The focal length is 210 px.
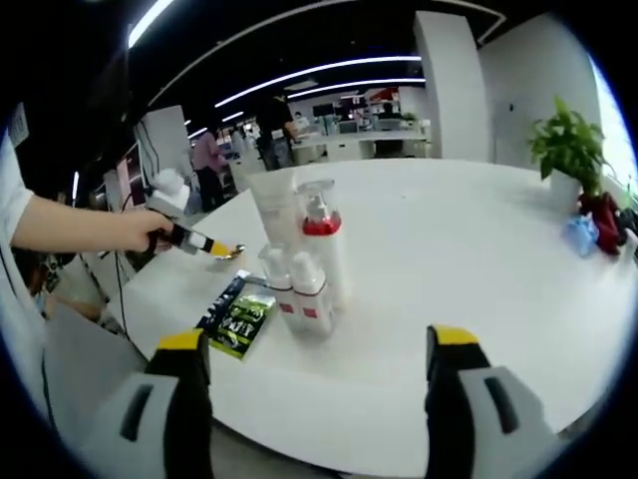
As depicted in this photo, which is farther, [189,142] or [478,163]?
[189,142]

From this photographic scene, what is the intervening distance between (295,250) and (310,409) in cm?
16.6

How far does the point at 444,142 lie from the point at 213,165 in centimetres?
343.7

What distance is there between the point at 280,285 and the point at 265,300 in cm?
11.6

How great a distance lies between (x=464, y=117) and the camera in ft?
5.685

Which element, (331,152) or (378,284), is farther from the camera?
(331,152)

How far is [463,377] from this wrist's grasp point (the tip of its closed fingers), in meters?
0.088

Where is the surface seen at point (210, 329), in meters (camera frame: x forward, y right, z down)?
(0.263, -0.160, 0.137)

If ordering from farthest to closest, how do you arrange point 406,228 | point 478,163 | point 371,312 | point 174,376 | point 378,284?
point 478,163, point 406,228, point 378,284, point 371,312, point 174,376

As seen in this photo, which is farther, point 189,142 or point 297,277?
point 189,142

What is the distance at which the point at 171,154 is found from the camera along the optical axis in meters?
3.496

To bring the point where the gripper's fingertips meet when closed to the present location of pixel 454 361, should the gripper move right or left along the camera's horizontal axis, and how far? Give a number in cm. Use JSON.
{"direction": "right", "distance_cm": 4.7}

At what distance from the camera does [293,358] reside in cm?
21.6

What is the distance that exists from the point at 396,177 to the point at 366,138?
1.877m

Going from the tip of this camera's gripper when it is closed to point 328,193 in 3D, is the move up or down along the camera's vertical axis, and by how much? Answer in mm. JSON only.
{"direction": "up", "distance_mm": 100}

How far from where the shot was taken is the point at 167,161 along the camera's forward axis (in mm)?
3448

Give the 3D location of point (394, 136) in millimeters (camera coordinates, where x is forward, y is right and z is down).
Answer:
(2255, 956, -1273)

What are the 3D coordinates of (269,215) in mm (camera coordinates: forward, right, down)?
(229, -53, -26)

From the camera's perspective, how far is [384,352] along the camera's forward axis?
0.201 meters

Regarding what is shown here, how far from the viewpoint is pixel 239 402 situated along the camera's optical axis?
167 millimetres

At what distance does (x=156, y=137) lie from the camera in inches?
120.79

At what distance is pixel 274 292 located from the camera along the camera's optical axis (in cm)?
21.6

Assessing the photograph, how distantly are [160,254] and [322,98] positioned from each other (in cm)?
539.7

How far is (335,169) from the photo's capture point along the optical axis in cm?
97.9

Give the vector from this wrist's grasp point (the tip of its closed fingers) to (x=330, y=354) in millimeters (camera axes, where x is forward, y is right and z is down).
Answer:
(86, 4, 78)

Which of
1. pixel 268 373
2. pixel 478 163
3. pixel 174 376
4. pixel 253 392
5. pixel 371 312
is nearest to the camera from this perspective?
pixel 174 376

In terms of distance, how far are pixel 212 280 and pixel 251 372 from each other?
230 millimetres
